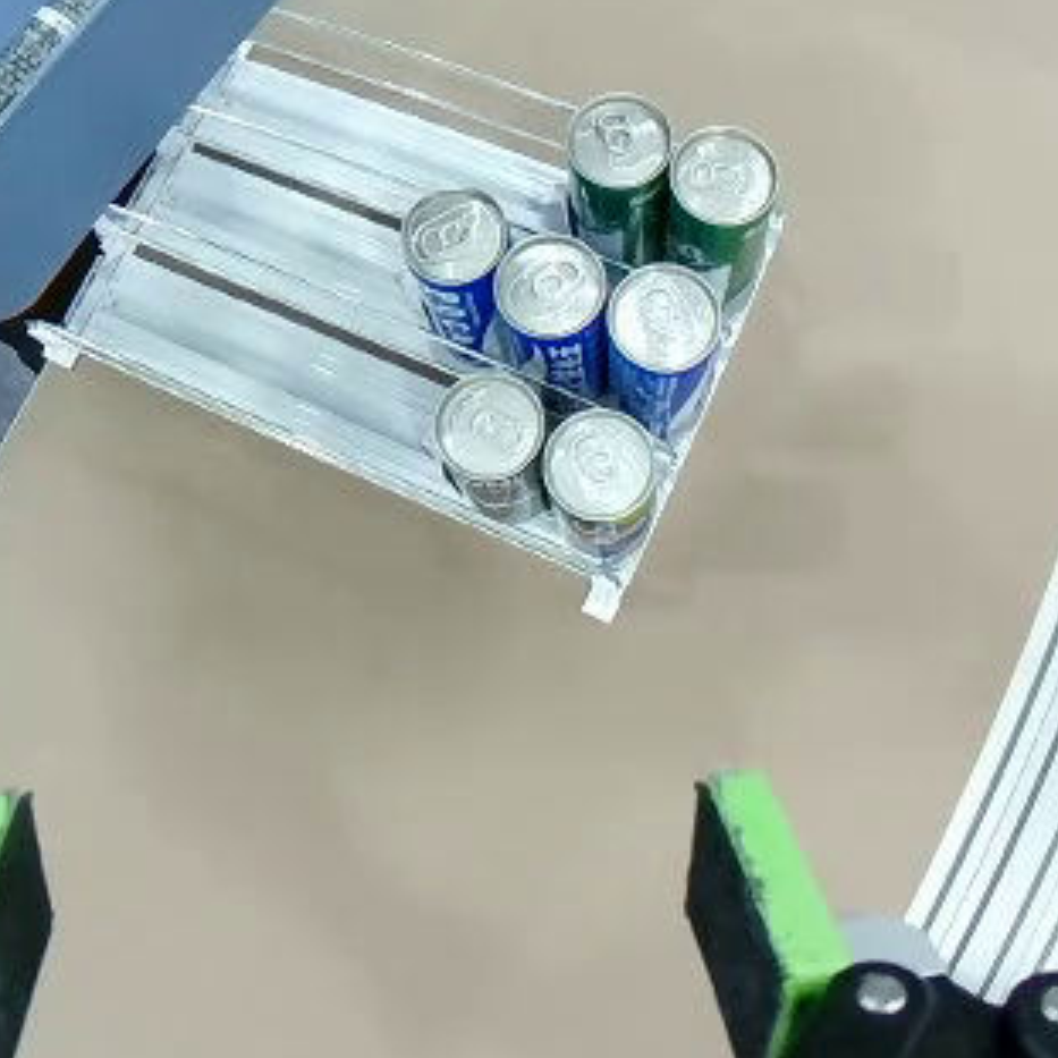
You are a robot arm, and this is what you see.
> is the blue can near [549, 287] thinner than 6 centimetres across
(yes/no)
Yes.
